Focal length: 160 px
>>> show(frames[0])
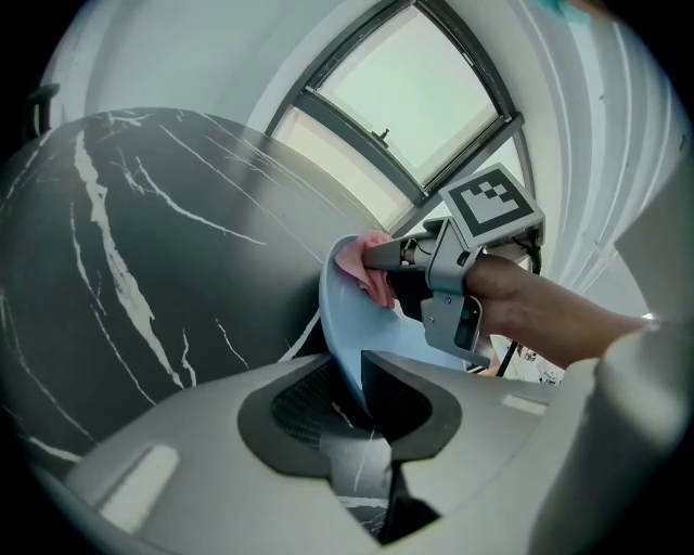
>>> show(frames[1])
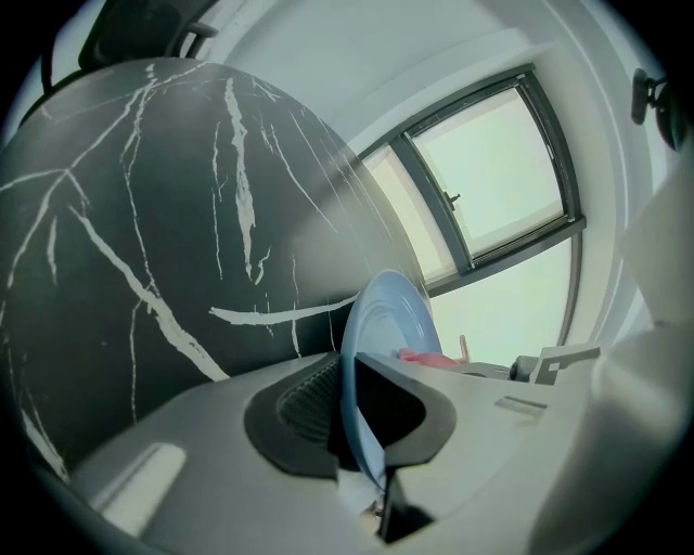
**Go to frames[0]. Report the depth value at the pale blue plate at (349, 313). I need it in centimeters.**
16.0 cm

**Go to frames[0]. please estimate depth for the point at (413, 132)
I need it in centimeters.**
66.7 cm

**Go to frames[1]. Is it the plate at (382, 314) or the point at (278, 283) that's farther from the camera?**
the plate at (382, 314)

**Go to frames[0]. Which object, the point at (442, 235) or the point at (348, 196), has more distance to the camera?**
the point at (348, 196)

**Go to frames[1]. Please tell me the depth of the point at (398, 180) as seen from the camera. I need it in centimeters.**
79.0 cm

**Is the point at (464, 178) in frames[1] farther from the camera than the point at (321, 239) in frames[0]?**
yes

